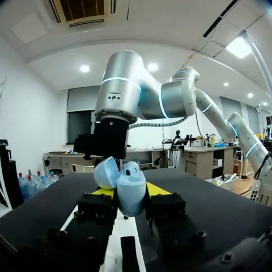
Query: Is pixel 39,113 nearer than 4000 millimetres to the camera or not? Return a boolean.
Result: true
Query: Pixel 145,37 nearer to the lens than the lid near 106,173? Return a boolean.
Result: false
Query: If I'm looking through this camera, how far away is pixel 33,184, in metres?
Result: 1.070 metres
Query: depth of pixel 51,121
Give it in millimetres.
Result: 2462 millimetres
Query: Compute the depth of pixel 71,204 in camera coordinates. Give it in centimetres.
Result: 27.8 centimetres
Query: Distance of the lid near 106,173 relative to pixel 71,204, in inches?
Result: 11.9 inches
